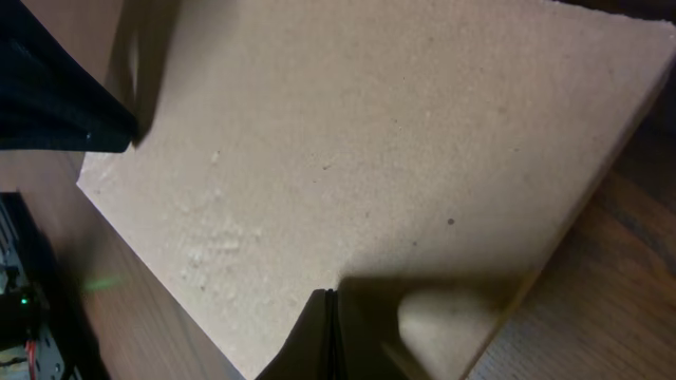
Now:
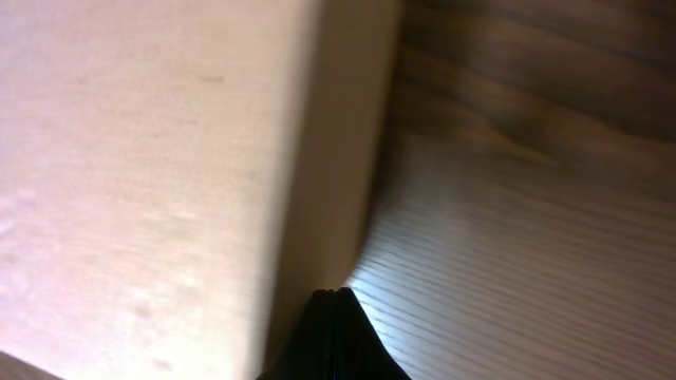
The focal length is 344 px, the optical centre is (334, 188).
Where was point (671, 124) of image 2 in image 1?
out of view
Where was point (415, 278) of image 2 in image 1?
out of view
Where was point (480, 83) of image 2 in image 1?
[669, 224]
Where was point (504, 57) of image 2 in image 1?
out of view
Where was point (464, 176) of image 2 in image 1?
[612, 309]
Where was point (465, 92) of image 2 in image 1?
[646, 227]
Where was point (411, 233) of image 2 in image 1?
[530, 339]
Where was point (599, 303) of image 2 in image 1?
out of view
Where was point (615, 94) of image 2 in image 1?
out of view
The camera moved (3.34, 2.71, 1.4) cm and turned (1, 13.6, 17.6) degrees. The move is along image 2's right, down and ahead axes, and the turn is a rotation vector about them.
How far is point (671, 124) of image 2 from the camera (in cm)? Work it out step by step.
Match in image 1: out of view, so can't triangulate
Estimated depth: about 13.2 cm
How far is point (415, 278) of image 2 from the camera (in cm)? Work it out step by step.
Match in image 1: out of view, so can't triangulate
Estimated depth: about 16.6 cm
